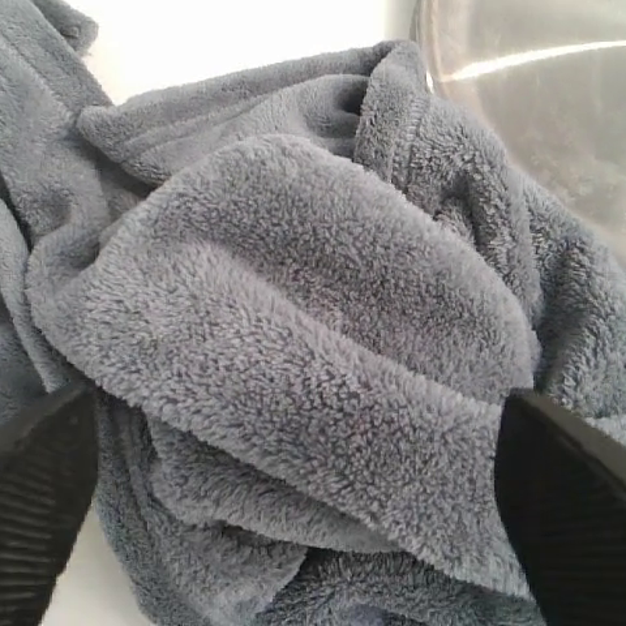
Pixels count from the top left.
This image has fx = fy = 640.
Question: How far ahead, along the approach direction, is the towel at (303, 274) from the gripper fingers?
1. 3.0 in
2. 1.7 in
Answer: 1. 3.0 in

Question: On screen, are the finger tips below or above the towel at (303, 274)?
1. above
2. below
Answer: 2. below

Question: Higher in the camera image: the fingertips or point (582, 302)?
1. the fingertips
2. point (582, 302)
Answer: 2. point (582, 302)

